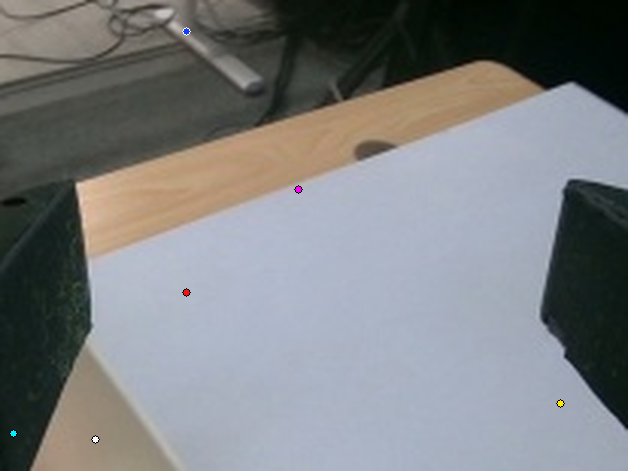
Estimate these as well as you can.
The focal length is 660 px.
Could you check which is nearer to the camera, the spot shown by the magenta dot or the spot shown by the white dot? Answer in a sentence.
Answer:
For the spot shown by the magenta dot versus the spot shown by the white dot, closer to the camera is the spot shown by the white dot.
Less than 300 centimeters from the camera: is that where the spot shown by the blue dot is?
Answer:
yep
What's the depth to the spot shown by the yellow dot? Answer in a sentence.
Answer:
The camera is separated from the spot shown by the yellow dot by 38.7 centimeters.
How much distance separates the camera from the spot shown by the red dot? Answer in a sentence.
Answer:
The image puts the spot shown by the red dot at a depth of 40.2 centimeters.
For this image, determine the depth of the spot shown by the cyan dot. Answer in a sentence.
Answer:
The distance from the camera to the spot shown by the cyan dot is 7.8 centimeters.
